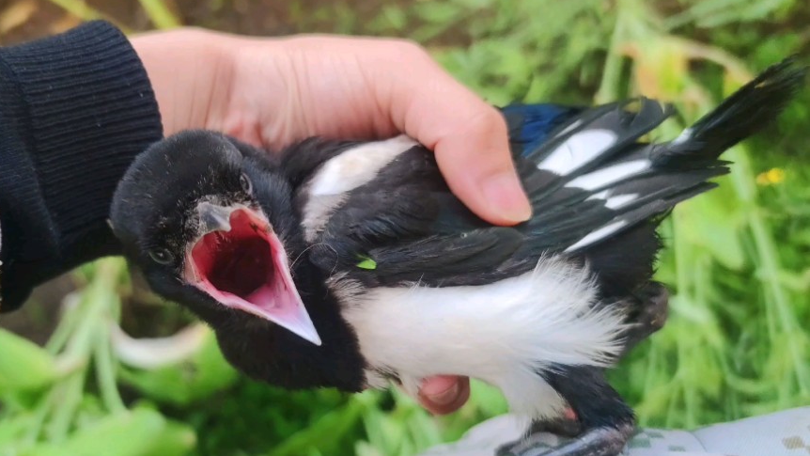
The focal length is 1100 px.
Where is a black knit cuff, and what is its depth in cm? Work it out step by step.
Position in the image: (55, 143)
Endpoints: (16, 306), (64, 33)
Span in the image = √((64 - 16)² + (306 - 33)²) = 277 px
Physical span ≈ 8.5 cm
Distance = focal length × physical span / span in the image = 1100 × 8.5 / 277 = 33.8 cm
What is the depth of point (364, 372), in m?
0.31
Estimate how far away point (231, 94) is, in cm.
37.9
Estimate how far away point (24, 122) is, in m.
0.32
